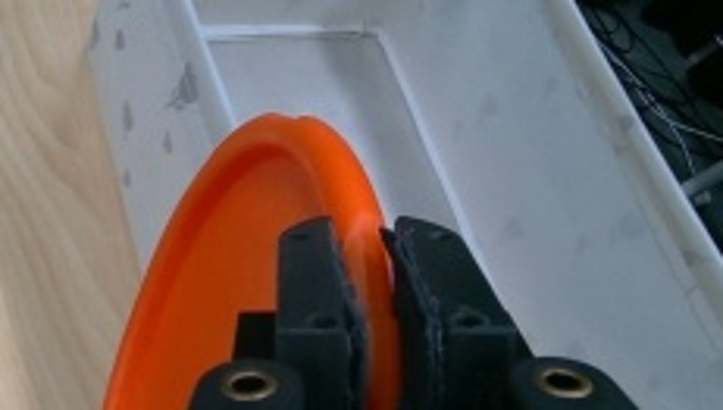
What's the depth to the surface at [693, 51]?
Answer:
The camera sees the surface at [693, 51] at a depth of 2.12 meters.
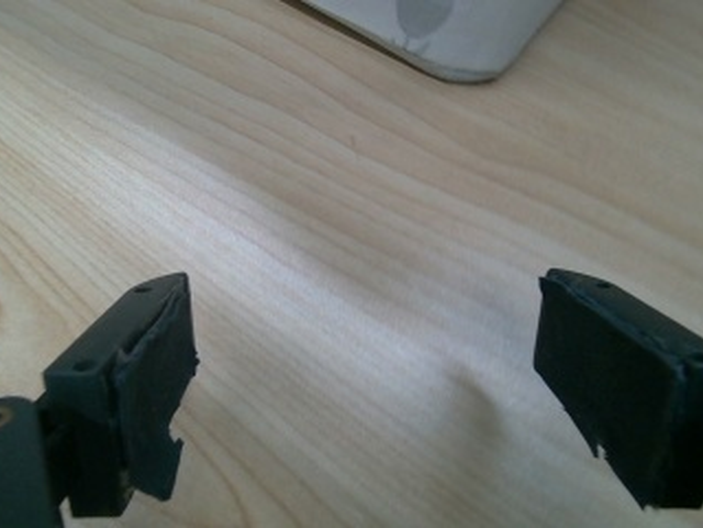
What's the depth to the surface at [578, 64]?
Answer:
The camera sees the surface at [578, 64] at a depth of 0.18 meters.
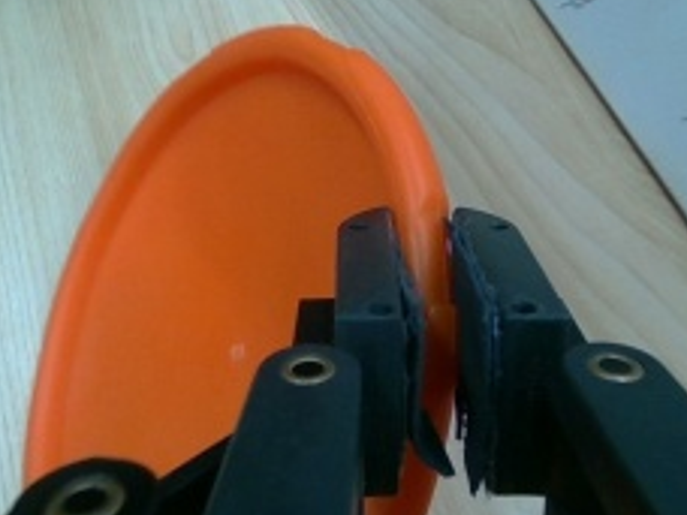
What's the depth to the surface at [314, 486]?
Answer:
The camera sees the surface at [314, 486] at a depth of 0.06 meters.
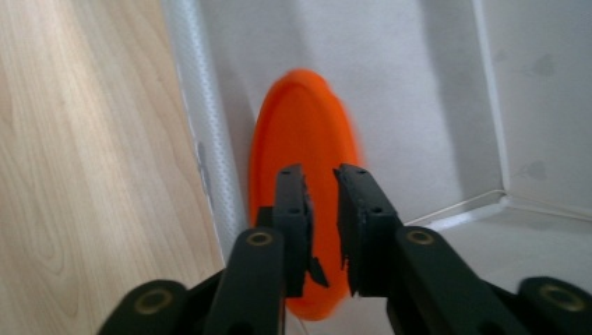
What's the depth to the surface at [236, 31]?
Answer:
The camera sees the surface at [236, 31] at a depth of 0.26 meters.
